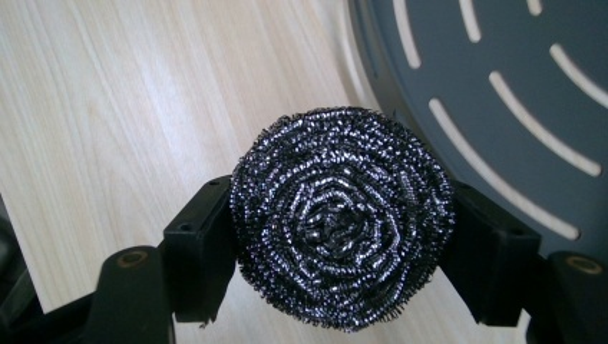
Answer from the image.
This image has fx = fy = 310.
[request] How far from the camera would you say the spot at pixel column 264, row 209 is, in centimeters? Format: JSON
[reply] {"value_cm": 7.6}
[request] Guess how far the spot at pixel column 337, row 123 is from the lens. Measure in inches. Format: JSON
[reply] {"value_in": 3.0}
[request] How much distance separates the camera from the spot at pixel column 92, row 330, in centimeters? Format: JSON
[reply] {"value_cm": 4.7}
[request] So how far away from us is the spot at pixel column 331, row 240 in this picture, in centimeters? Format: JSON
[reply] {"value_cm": 7.4}
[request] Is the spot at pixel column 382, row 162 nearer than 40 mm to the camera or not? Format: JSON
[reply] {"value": false}
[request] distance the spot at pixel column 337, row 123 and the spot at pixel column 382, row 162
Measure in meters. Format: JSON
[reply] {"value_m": 0.014}
